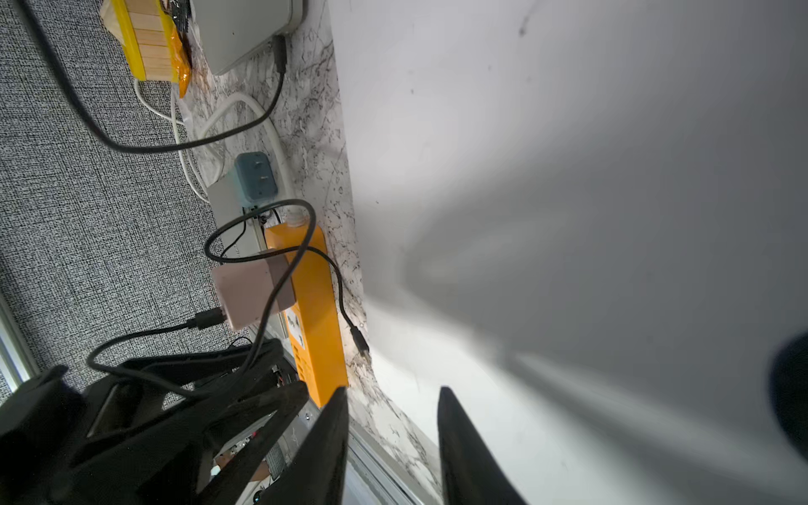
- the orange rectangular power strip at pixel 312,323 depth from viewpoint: 23.2 centimetres
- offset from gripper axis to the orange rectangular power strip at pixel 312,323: left 6.9 centimetres and down 6.9 centimetres
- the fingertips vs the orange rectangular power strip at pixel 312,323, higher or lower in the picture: lower
